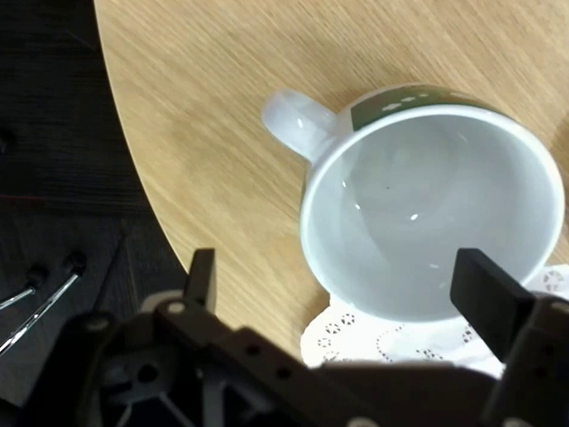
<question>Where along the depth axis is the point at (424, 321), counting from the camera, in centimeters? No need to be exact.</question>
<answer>24 centimeters</answer>
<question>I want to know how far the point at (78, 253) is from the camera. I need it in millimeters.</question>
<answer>1242 millimeters</answer>
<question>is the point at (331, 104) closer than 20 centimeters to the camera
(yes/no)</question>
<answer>no</answer>
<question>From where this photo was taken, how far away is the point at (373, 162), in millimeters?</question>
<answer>291 millimeters</answer>
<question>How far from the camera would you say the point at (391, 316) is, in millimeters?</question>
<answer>241 millimeters</answer>
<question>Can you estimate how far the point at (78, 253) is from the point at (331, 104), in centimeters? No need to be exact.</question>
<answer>117 centimeters</answer>
